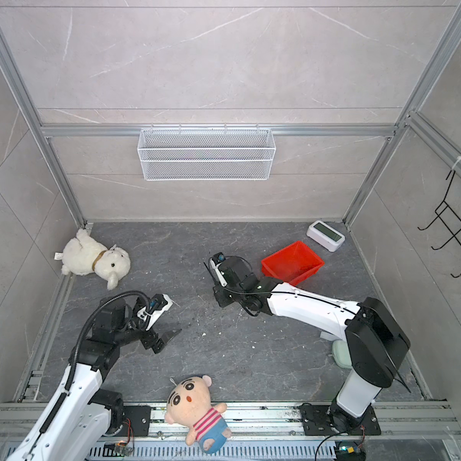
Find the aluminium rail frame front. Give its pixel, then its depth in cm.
(258, 431), 74.3 cm
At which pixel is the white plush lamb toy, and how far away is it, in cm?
(81, 255), 100.1 cm
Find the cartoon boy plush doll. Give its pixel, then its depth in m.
(189, 403), 0.701 m
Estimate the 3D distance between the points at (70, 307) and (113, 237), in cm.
33.6
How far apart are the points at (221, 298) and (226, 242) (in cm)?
39.9
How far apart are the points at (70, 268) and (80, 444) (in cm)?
60.7
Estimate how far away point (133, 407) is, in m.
0.767
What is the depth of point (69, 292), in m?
1.018
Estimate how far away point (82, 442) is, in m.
0.544
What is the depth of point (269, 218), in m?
1.271
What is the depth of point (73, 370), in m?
0.518
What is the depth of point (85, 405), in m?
0.523
